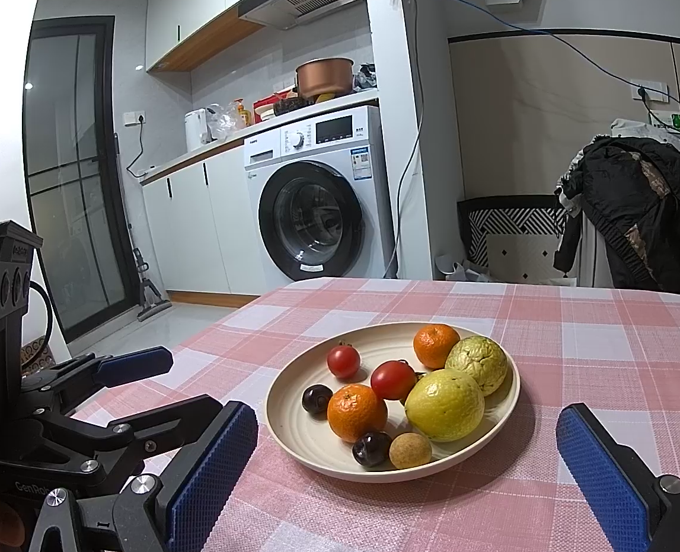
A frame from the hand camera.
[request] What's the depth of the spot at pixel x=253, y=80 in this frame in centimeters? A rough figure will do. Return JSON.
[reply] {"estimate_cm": 203}
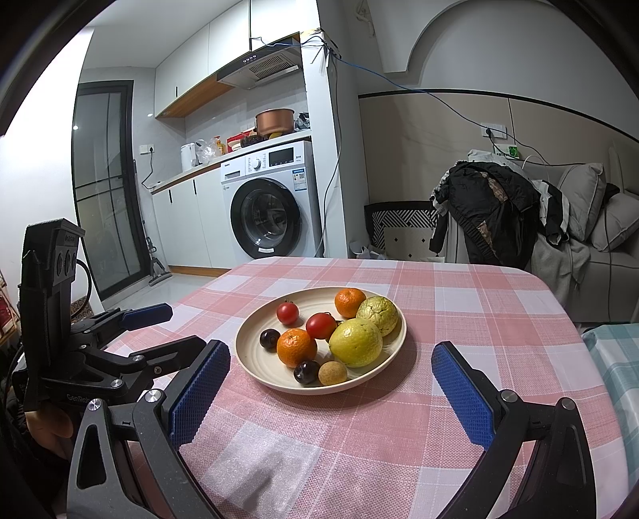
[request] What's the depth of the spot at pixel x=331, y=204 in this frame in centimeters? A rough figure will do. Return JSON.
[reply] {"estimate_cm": 118}
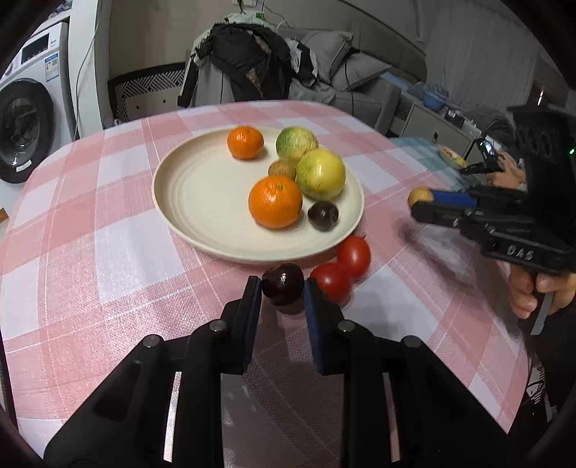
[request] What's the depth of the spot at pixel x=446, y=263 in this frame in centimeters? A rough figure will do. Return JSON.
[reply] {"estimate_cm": 19}
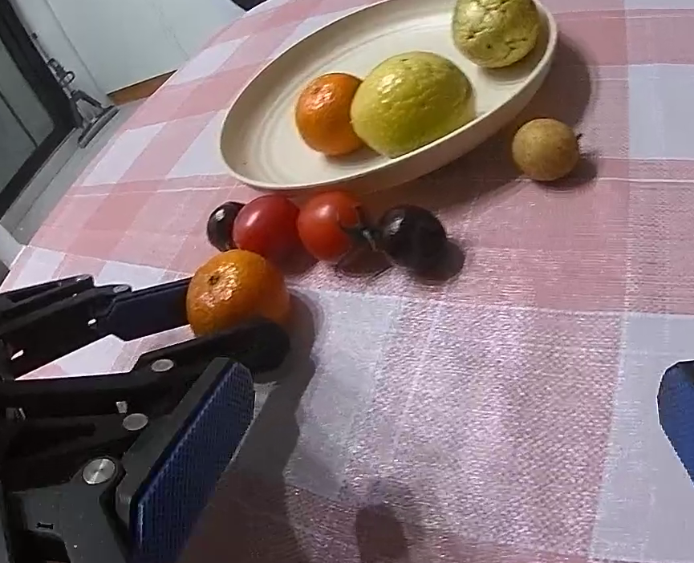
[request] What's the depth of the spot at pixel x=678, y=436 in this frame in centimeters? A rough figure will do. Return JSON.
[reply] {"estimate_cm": 9}
